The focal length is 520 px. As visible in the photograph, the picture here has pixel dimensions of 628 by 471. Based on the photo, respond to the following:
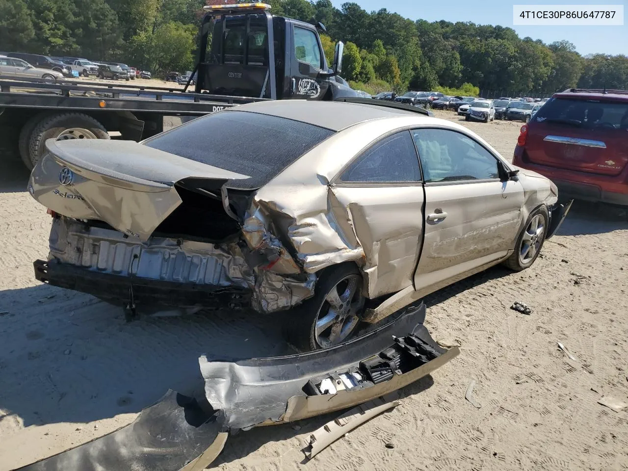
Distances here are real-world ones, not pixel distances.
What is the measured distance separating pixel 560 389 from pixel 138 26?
7379cm

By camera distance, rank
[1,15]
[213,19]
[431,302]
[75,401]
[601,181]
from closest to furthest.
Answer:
1. [75,401]
2. [431,302]
3. [601,181]
4. [213,19]
5. [1,15]

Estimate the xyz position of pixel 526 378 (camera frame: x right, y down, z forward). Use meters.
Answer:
(1.48, 1.00, 3.64)

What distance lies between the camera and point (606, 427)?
3.21m

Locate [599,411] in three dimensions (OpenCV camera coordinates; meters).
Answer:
(1.83, 1.13, 3.36)

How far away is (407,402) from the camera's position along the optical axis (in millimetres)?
3262

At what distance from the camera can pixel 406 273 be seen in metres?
3.76

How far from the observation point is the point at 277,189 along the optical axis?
301 cm

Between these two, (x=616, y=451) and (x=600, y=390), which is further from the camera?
(x=600, y=390)

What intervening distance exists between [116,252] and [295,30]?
21.3 ft

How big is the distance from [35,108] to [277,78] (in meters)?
3.71

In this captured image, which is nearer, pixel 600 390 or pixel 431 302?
pixel 600 390

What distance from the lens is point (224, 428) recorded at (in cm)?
256

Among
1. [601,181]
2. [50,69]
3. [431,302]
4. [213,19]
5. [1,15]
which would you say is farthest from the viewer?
[1,15]

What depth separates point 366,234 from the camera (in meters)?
3.31

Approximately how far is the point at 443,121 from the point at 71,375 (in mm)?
3316

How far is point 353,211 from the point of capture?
3225 mm

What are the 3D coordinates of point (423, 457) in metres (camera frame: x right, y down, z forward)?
(0.59, 1.20, 2.82)

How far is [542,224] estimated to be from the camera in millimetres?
5703

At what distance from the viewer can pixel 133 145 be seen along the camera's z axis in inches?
147

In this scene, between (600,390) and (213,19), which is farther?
(213,19)

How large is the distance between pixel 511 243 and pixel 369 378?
2591 mm

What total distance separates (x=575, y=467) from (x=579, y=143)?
19.6 feet
